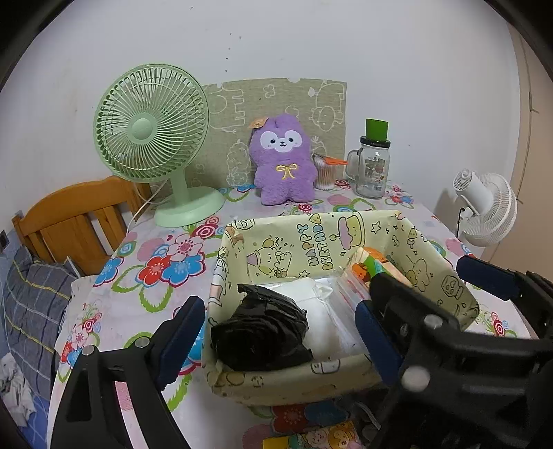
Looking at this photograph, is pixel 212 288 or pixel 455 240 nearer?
pixel 212 288

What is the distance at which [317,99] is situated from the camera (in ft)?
1.47

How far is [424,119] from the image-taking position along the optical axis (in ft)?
1.56

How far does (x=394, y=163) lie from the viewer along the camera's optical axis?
565mm

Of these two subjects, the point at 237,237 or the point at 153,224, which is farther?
the point at 153,224

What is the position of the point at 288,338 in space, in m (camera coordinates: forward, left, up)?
(0.101, -0.005, -0.050)

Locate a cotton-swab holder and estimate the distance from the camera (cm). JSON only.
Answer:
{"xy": [325, 173], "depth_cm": 48.3}

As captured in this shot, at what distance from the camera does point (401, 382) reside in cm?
3.8

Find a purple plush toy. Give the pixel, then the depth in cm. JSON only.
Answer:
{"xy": [282, 162], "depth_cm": 41.9}

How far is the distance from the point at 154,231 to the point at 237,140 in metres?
0.30

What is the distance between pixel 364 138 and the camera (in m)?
0.41

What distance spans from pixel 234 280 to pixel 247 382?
0.332ft

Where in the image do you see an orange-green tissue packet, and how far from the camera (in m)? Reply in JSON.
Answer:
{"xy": [373, 263], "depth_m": 0.203}

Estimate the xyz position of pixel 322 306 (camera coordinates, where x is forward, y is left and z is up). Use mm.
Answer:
(198, -43, -63)

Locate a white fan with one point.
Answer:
(487, 207)

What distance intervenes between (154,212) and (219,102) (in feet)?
1.05

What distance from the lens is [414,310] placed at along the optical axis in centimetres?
6.6

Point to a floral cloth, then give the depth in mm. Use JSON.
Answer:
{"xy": [156, 269], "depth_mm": 300}

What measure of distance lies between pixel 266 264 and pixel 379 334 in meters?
0.17

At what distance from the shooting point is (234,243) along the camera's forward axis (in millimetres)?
201

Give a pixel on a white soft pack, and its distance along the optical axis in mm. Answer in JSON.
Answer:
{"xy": [318, 311], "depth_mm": 191}

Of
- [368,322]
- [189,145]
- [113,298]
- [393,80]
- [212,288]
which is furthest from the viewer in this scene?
[393,80]

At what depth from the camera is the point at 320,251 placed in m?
0.23
